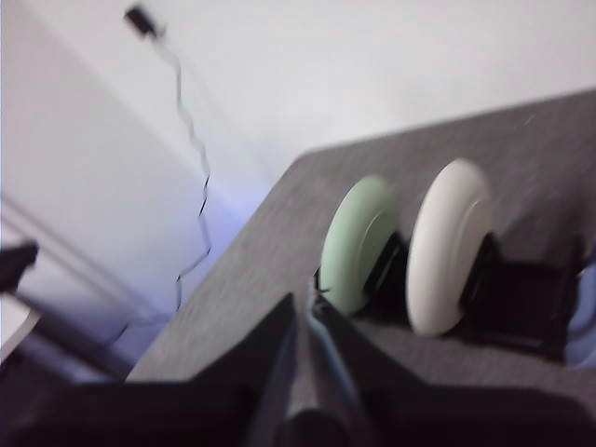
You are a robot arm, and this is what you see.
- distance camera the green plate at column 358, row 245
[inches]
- 19.9 in.
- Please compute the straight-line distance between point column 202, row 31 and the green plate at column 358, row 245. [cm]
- 83.7 cm.
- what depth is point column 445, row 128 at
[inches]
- 33.6 in.
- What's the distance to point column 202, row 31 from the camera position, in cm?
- 107.7 cm.
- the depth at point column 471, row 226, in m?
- 0.438 m.
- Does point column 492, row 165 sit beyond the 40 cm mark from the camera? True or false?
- True.
